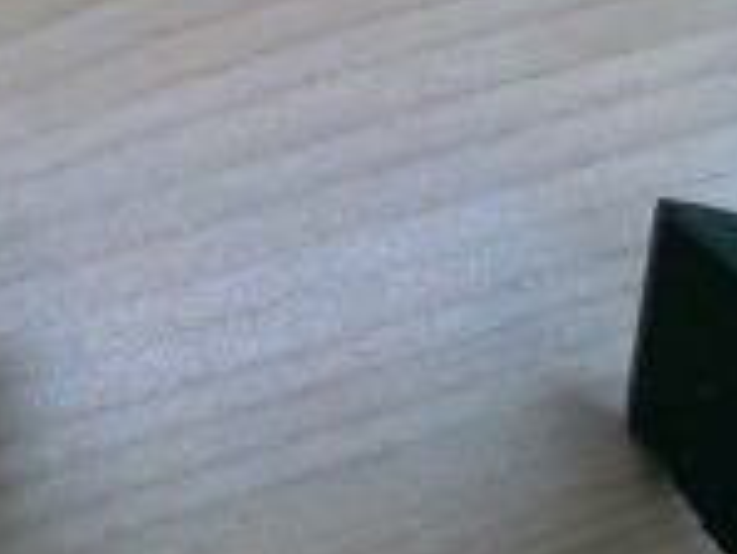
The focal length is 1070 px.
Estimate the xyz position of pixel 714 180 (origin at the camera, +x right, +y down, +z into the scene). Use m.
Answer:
(0.040, -0.012, 0.135)

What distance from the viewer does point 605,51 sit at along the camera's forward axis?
0.140 metres

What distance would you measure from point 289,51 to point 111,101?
0.91 inches

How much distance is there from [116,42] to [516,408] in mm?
64

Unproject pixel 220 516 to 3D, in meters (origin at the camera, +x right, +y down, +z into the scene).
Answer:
(-0.015, 0.024, 0.107)

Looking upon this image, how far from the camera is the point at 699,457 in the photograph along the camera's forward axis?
3.62 inches

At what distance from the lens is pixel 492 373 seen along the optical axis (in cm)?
11.9

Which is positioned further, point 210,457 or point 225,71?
point 225,71

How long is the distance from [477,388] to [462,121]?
0.111 ft

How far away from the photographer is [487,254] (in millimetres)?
125

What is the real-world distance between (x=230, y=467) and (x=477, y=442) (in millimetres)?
26

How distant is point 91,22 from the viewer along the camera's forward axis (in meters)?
0.129

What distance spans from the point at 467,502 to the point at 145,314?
3.8 cm

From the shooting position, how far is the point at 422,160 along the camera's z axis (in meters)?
0.129

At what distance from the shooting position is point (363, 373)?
11.6cm

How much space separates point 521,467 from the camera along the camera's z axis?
11.5cm

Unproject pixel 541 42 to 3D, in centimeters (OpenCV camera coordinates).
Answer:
(2.1, -3.0, 13.9)

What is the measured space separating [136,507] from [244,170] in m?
0.041

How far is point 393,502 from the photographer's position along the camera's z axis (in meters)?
0.111
